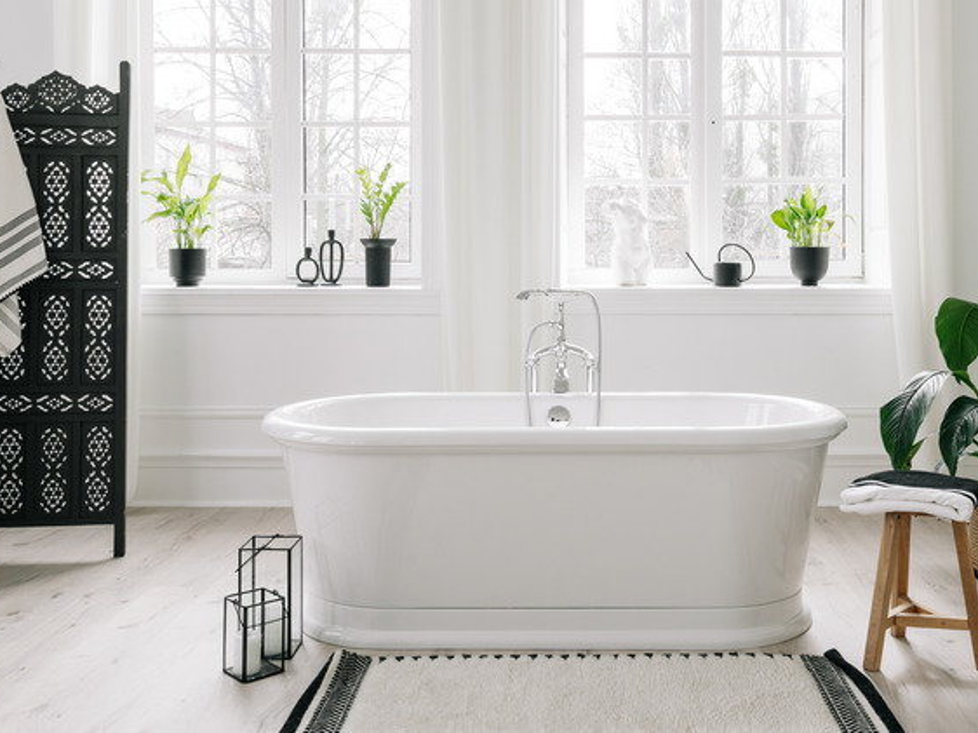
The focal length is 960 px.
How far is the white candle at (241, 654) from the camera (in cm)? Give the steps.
Edges: (241, 631), (241, 679)
Actual size: about 11.1 cm
Apparent size = 679 - 631 = 48 px
Distance from the camera = focal length * actual size / apparent size = 960 * 11.1 / 48 = 222.0 cm
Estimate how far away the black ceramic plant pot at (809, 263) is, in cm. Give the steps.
Edges: (789, 260), (829, 260)
Actual size: about 16.0 cm
Apparent size = 829 - 789 = 40 px
Distance from the camera = focal length * actual size / apparent size = 960 * 16.0 / 40 = 384.0 cm
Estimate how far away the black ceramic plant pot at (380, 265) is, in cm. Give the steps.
Edges: (378, 237), (378, 287)
Actual size: about 19.9 cm
Apparent size = 287 - 237 = 50 px
Distance from the camera = focal length * actual size / apparent size = 960 * 19.9 / 50 = 382.1 cm
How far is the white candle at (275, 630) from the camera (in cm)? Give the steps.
Edges: (277, 603), (277, 657)
Actual size: about 13.1 cm
Apparent size = 657 - 603 = 54 px
Distance from the camera = focal length * actual size / apparent size = 960 * 13.1 / 54 = 232.9 cm
